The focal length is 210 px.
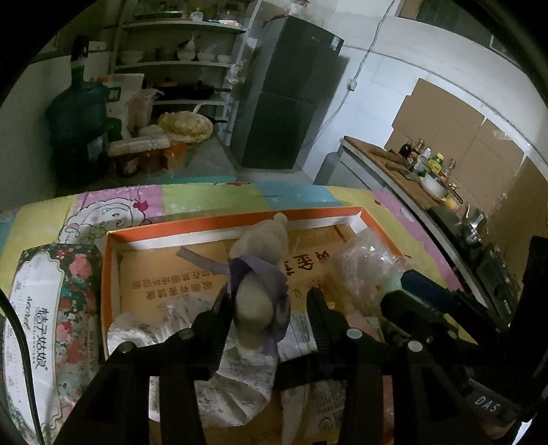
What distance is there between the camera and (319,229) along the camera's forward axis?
0.25 meters

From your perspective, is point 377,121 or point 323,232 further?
point 377,121

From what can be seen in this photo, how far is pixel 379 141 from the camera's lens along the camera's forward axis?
133.1cm

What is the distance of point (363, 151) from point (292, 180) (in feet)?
3.77

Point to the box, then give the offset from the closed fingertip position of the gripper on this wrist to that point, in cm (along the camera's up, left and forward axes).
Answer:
(219, 223), offset (4.9, 4.6, 5.1)

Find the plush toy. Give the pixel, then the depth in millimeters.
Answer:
[260,274], 108 millimeters

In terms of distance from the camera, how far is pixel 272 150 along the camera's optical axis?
6.124ft

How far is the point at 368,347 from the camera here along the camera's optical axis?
6.7cm

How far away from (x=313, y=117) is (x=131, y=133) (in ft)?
5.19

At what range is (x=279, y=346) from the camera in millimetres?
123

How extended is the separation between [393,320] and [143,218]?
23.8 cm

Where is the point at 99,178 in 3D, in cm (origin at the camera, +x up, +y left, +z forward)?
(23.2, 66.7, 58.2)

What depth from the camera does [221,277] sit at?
17.3 centimetres

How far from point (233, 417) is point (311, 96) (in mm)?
2024

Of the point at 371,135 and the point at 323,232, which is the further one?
the point at 371,135

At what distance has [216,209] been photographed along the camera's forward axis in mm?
233

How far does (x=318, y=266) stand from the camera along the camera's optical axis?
0.21m

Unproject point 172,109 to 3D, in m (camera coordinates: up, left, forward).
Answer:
(1.044, 0.812, 1.320)

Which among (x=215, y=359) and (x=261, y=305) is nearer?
(x=215, y=359)
